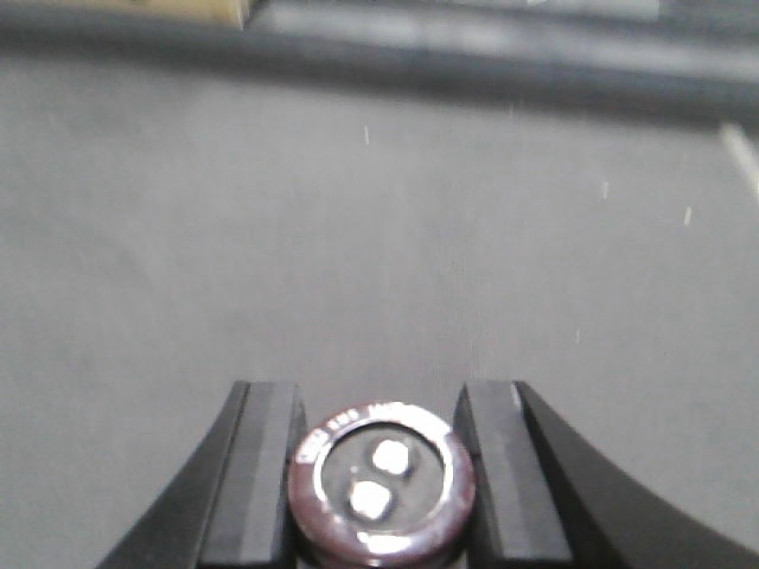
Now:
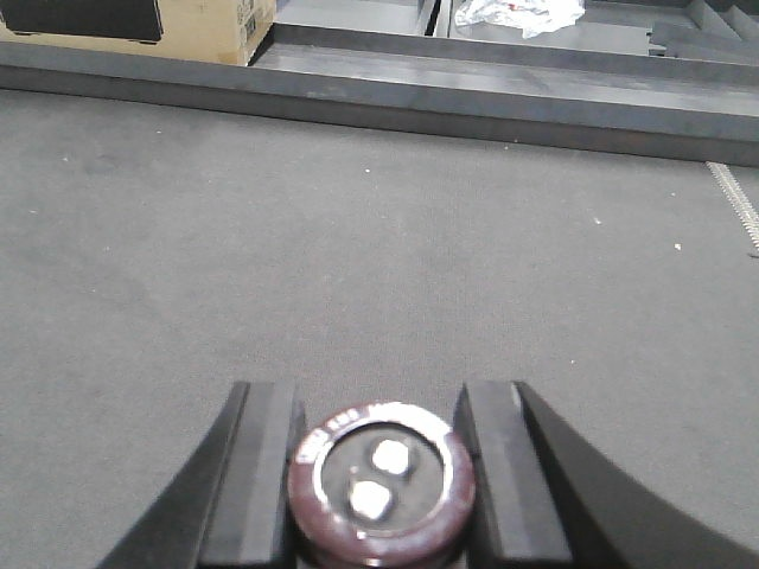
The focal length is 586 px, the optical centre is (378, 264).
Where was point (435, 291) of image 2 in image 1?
[437, 262]
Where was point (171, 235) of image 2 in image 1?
[162, 202]
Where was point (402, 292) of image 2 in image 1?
[403, 264]
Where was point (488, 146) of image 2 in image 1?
[492, 111]
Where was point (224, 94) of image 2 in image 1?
[217, 54]
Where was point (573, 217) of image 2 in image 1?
[580, 186]
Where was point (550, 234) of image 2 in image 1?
[556, 204]
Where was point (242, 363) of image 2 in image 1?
[237, 337]
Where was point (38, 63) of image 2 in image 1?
[21, 20]
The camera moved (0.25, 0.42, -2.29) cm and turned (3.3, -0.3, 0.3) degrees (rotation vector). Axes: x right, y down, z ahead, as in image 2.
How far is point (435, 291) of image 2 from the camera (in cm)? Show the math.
In image 1: (437, 262)
Lens distortion: small
With the camera's turn undone = (437, 262) rotated by (-3.3, 0.3, -0.3) degrees = (440, 295)
Parallax in x = 440 − 435 = 5 px, too small to triangulate
Depth by eye ≈ 64.3 cm
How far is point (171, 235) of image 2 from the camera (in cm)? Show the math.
In image 1: (162, 202)
Lens distortion: small
With the camera's turn undone = (162, 202) rotated by (-3.3, 0.3, -0.3) degrees = (166, 237)
Parallax in x = 166 − 171 = -5 px, too small to triangulate
Depth by eye ≈ 67.3 cm
